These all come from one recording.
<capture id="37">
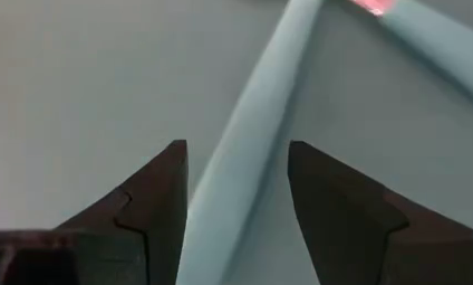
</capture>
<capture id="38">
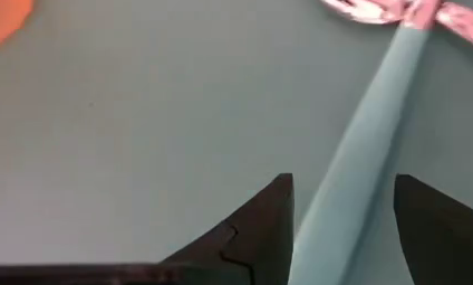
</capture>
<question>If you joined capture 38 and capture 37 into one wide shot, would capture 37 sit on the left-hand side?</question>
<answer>No</answer>
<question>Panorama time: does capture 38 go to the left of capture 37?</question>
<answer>Yes</answer>
